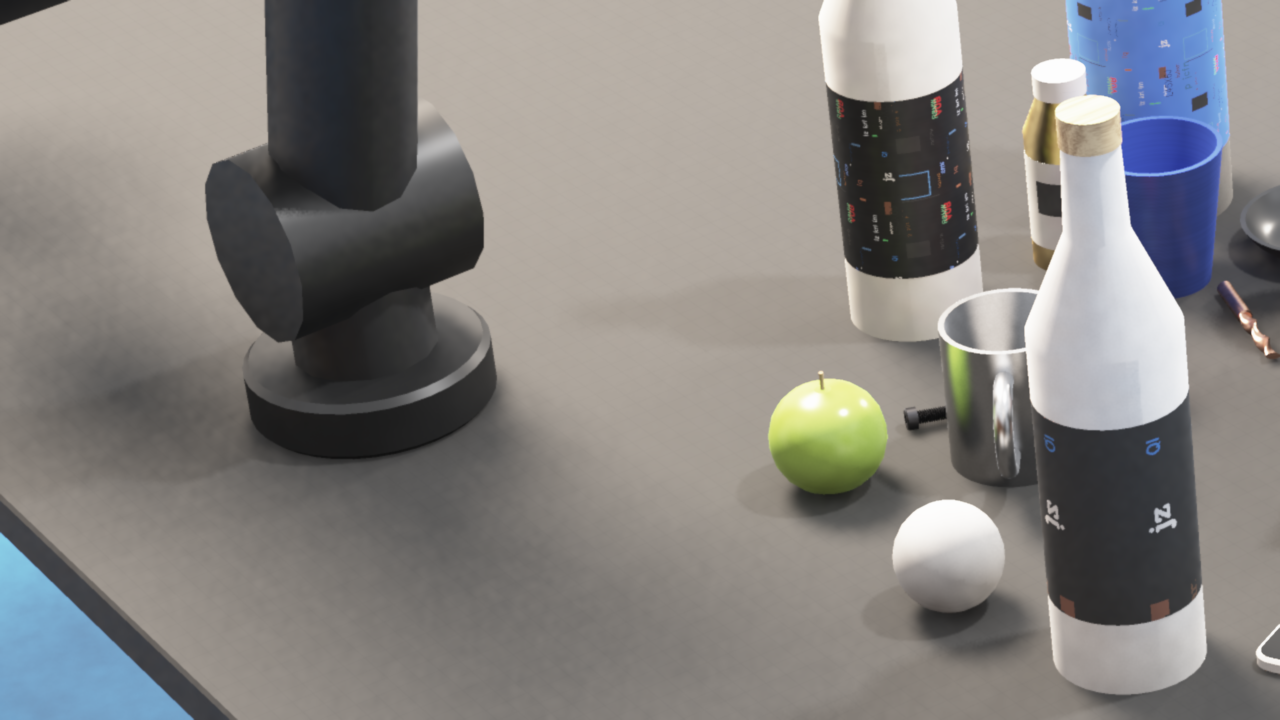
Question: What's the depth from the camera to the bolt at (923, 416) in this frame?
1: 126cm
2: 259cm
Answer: 2

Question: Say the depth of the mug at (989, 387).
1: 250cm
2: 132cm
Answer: 1

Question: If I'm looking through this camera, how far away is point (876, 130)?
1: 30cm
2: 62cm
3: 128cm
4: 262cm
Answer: 4

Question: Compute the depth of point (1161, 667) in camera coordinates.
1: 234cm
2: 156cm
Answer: 1

